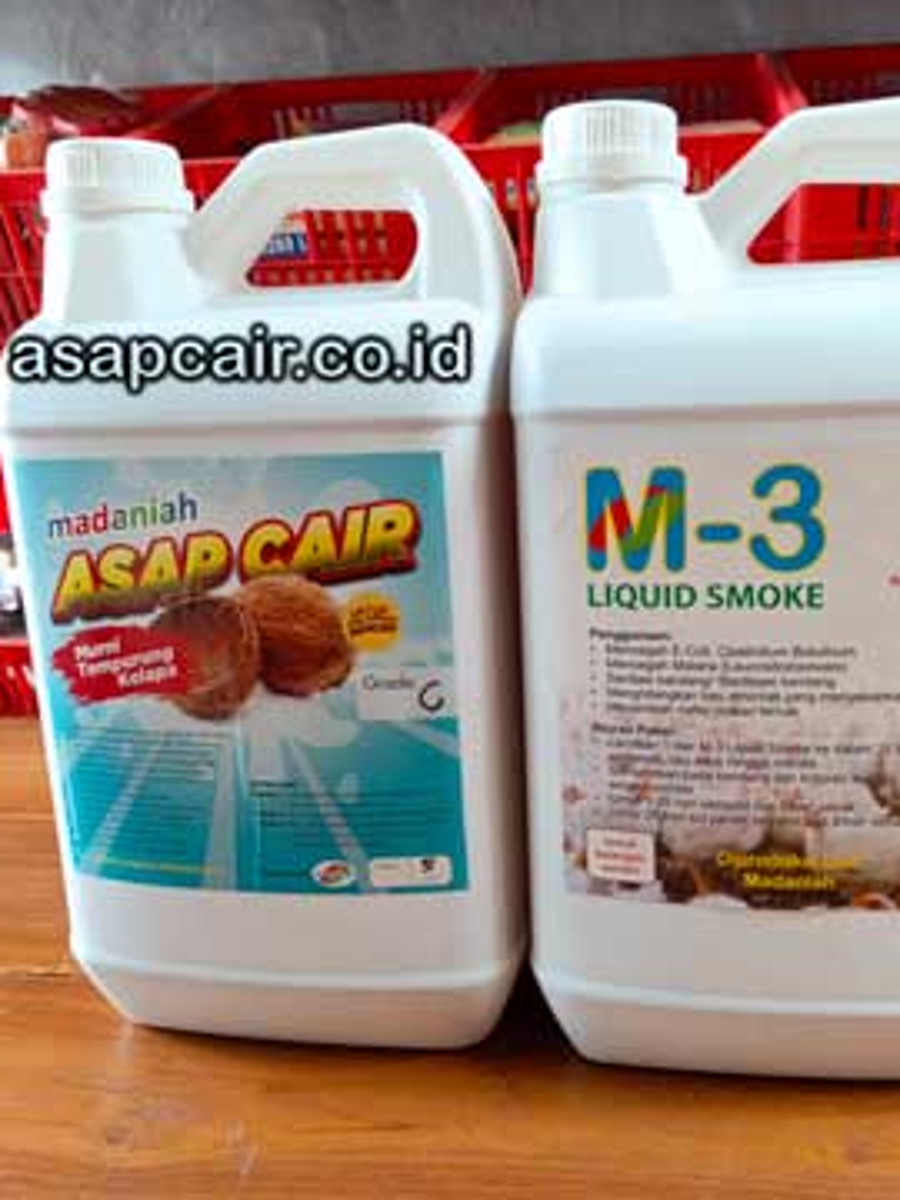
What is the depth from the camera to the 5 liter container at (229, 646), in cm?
41.7
